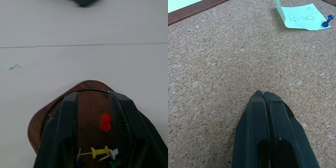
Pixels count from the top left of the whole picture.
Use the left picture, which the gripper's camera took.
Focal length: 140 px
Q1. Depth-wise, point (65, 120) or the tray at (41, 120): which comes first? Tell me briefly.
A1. Point (65, 120), I think.

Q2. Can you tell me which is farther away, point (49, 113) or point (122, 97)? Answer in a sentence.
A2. Point (49, 113) is more distant.

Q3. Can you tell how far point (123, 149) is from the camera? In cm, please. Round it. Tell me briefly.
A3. About 7 centimeters from the camera.

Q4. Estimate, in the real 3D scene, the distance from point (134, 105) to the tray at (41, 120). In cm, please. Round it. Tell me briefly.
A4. Somewhere around 9 centimeters.

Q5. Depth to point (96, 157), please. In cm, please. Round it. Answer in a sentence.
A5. I'd say 11 centimeters.

